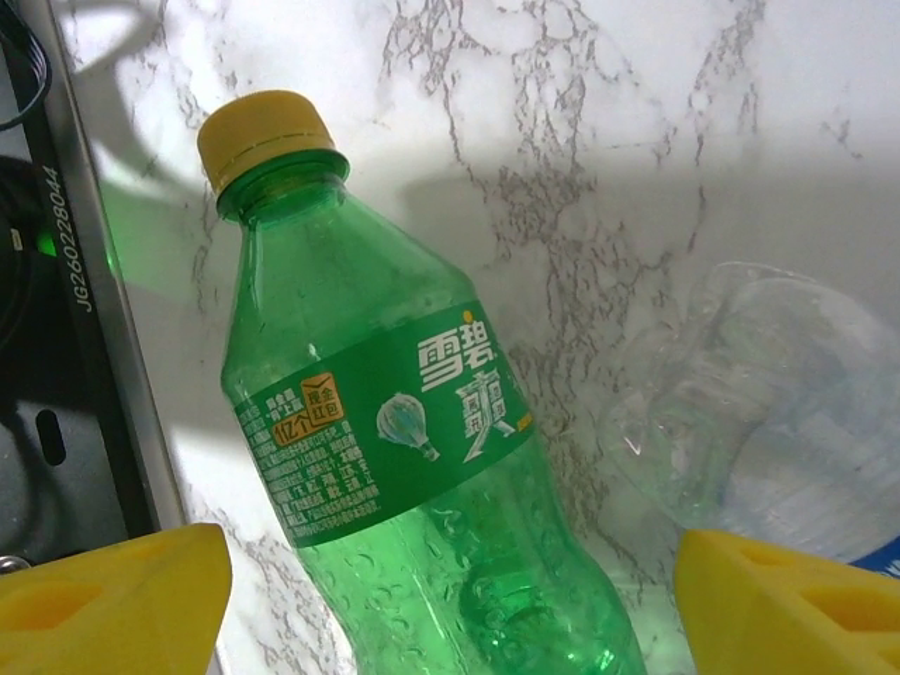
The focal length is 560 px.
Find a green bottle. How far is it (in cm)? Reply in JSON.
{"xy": [370, 386], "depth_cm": 10.0}
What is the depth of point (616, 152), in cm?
16.1
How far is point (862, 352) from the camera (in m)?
0.149
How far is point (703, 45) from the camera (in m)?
0.162
